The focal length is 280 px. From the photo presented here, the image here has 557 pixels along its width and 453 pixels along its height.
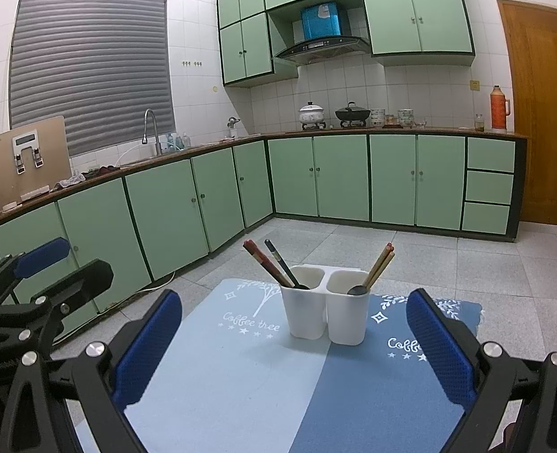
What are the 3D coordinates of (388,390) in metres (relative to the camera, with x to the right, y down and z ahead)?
(0.164, 0.255, 0.343)

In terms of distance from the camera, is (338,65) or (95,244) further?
(338,65)

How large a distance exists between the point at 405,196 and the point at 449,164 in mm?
423

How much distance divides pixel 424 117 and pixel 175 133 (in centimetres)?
219.1

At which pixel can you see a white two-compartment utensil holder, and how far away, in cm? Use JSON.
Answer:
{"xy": [330, 310], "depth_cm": 43.4}

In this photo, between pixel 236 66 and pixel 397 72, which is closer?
pixel 397 72

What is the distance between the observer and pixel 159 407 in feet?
1.150

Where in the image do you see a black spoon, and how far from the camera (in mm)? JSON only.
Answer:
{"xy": [286, 269], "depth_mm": 425}

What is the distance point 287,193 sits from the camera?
2.485 metres

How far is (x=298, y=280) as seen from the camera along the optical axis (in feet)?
1.601

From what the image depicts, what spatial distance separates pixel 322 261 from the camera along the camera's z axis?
177.6cm

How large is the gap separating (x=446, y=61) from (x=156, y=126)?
2.366 metres

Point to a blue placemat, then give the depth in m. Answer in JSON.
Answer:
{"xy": [248, 398], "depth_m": 0.371}

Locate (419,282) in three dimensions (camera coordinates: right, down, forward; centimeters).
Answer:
(78.1, 32.2, 137.0)

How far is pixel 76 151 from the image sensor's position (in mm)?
1513

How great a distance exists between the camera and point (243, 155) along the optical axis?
2.199m

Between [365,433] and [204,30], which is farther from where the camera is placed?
[204,30]

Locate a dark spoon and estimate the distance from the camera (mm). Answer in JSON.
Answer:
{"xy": [357, 290], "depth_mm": 400}

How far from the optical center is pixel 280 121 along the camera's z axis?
111.34 inches

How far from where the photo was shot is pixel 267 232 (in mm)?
2327

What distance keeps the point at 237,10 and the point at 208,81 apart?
0.826 m
